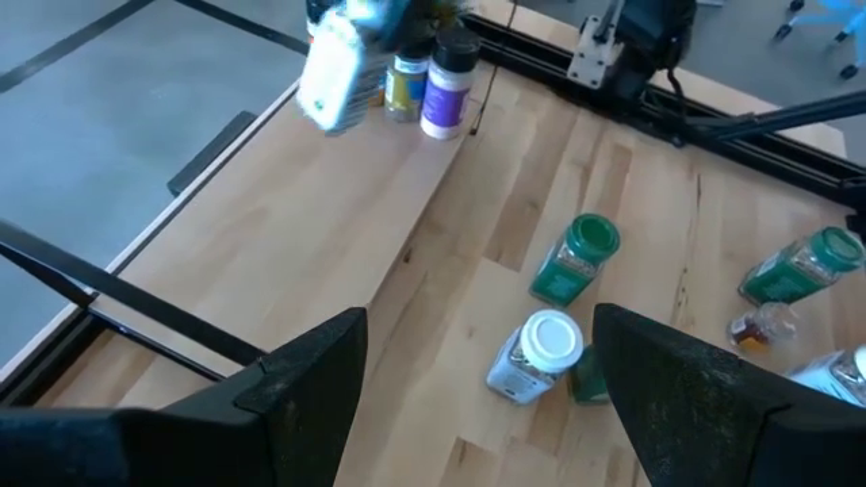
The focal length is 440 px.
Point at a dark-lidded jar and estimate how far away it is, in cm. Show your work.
Location: (587, 244)
Endpoints: (555, 244), (595, 277)
Span in the image = sqrt((595 - 555)^2 + (277 - 244)^2) = 52 px
True span ≈ 4.5 cm
Distance from the camera = focal length * true span / span in the image = 440 * 4.5 / 52 = 38.1 cm
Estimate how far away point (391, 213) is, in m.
0.433
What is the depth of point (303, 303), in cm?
37.1
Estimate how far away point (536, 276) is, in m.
0.451
